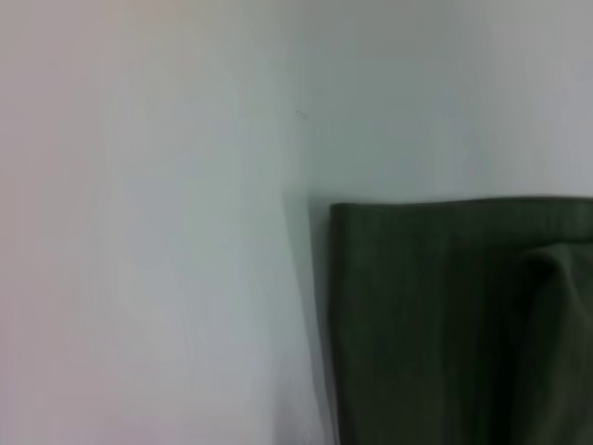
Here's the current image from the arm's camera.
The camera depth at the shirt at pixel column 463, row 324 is 22.5 centimeters.
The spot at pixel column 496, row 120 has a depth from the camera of 25.1 centimeters.
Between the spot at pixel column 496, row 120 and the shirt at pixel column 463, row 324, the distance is 9.2 centimeters.
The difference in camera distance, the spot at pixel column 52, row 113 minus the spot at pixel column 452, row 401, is -5.2 centimeters.
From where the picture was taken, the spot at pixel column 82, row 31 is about 17.3 centimeters away.
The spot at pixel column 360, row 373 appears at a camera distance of 19.8 centimeters.
